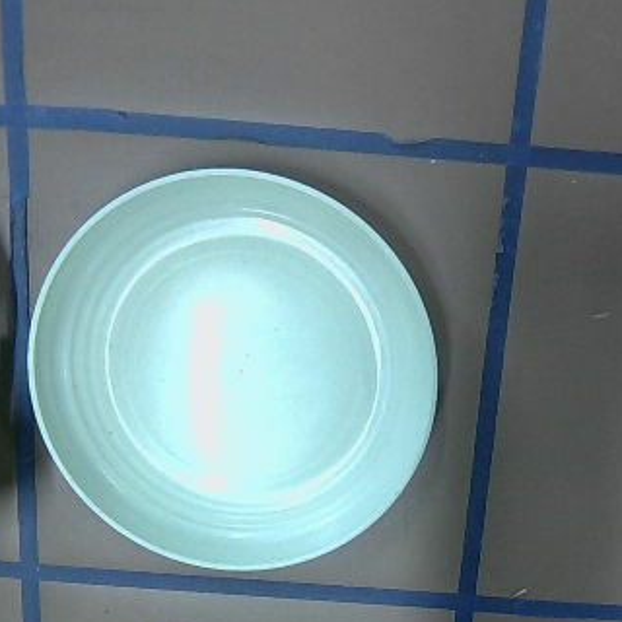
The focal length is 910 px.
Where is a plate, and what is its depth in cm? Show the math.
Pixel: (234, 372)
Endpoints: (30, 369), (436, 369)
Apparent span = 436 - 30 = 406 px
True span ~ 19.6 cm
Distance = focal length * true span / apparent span = 910 * 19.6 / 406 = 43.9 cm
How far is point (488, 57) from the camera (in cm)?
42.2
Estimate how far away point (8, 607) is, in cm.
50.1
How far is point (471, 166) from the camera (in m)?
0.43
